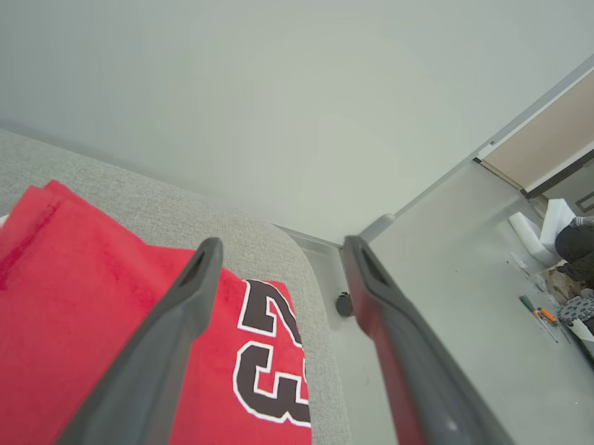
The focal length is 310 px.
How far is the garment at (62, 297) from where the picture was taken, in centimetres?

13.3

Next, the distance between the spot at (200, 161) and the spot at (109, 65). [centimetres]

21.4

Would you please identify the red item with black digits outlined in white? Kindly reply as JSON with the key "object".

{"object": "piece of fabric that looks like a sports jersey"}

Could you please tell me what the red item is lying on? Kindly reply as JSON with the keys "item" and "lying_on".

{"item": "red item", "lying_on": "grey speckled surface"}

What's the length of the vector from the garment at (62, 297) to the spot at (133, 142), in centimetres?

47.0

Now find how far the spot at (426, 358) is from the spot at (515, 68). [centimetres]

64.5

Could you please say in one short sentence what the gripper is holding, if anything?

The gripper's fingers are open and are not holding anything.

